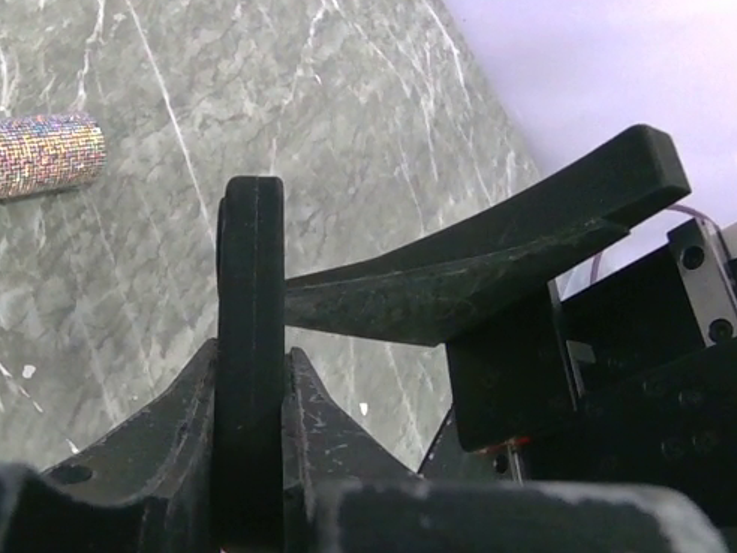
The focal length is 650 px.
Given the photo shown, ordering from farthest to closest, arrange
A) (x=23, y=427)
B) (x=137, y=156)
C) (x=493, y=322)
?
(x=137, y=156), (x=23, y=427), (x=493, y=322)

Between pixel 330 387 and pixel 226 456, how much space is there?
0.36 metres

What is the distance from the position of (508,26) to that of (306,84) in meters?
0.32

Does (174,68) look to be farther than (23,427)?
Yes

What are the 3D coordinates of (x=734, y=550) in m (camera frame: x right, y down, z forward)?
(0.068, 0.052, 0.130)

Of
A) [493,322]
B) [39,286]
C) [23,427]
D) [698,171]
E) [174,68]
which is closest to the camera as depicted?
[493,322]

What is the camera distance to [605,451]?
0.17 meters

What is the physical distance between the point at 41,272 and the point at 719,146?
680mm

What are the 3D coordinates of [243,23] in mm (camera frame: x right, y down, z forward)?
(-94, -189, 476)

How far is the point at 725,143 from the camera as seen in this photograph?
71.7 centimetres

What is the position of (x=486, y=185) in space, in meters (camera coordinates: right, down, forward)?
(0.118, -0.094, 0.686)

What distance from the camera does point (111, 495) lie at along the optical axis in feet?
0.21

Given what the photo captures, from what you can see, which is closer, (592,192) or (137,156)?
(592,192)

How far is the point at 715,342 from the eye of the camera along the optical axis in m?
0.16

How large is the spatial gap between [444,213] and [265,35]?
0.755 ft

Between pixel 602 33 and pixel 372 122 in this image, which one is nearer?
pixel 372 122

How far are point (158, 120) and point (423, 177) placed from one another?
0.899 feet

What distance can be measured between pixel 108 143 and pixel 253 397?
1.017 ft

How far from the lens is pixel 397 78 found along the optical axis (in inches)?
24.03

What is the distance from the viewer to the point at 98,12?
38.2 centimetres

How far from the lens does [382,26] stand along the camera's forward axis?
614mm

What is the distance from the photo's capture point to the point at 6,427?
0.29m

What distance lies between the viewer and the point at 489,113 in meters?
0.73
